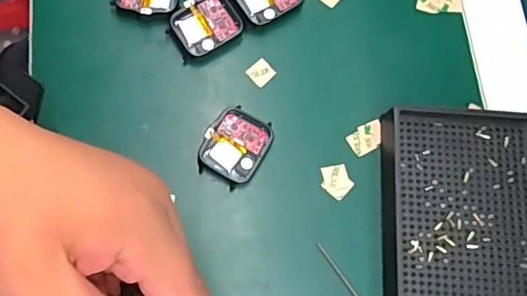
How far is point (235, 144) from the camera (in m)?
0.323
